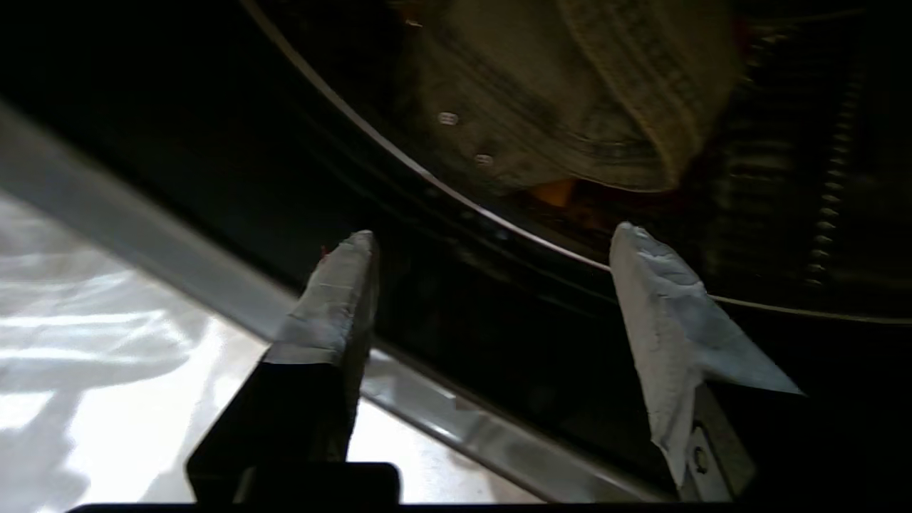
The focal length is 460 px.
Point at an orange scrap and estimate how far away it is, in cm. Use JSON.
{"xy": [555, 192], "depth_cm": 27.4}
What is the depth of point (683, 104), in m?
0.174
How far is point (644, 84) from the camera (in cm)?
17.3
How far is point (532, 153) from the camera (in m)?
0.253
